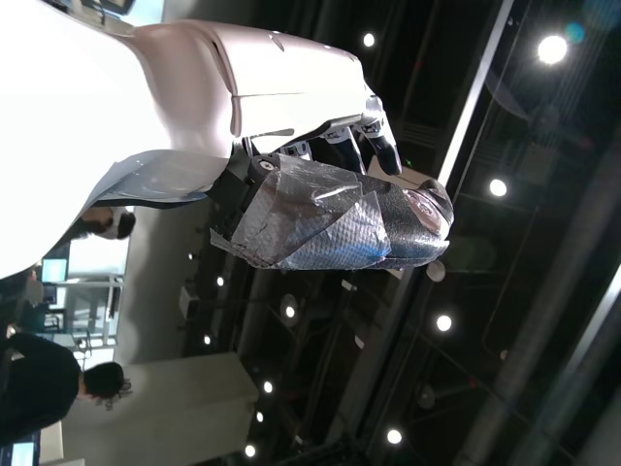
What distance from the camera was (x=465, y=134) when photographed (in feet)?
2.207

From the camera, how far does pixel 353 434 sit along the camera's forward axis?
85.4 centimetres

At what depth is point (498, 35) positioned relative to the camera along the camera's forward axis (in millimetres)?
628

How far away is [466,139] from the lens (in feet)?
2.221
